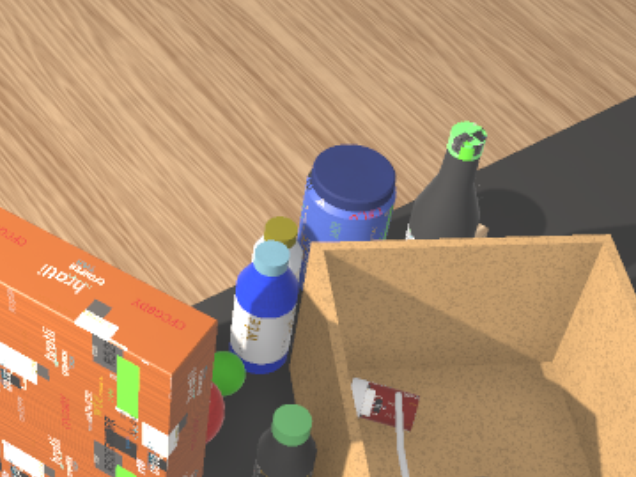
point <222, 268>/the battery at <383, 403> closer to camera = the battery at <383, 403>
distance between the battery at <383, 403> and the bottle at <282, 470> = 158 mm
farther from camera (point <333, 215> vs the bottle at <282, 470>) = point <333, 215>
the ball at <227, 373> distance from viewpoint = 1085 mm
